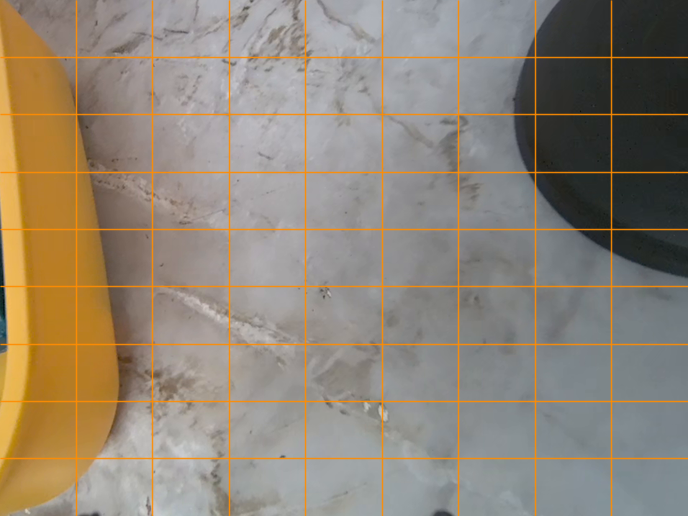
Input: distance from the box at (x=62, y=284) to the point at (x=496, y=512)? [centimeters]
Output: Measured in 3D, the distance from the box at (x=62, y=284) to the point at (x=496, y=512) is 15.9 cm.
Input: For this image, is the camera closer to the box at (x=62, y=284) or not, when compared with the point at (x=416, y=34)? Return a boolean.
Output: True
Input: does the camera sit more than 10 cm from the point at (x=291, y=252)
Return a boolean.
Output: True
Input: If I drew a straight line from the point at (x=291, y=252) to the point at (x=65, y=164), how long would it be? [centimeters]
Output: The point at (x=291, y=252) and the point at (x=65, y=164) sit about 10.4 cm from each other.
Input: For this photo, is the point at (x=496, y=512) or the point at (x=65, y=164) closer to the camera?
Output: From the camera's viewpoint, the closer of the point at (x=496, y=512) and the point at (x=65, y=164) is the point at (x=496, y=512).
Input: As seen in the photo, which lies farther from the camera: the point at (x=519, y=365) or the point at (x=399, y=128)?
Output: Ranking the point at (x=519, y=365) and the point at (x=399, y=128) by depth, the farther comes out as the point at (x=399, y=128).
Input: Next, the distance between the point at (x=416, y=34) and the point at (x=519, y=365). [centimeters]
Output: The distance of the point at (x=416, y=34) from the point at (x=519, y=365) is about 13.0 cm.
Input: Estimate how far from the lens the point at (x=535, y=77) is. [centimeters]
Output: From the lens, the point at (x=535, y=77) is about 18.2 cm away.
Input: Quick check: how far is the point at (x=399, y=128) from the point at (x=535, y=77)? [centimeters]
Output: Straight-line distance, the point at (x=399, y=128) to the point at (x=535, y=77): 4.9 cm.
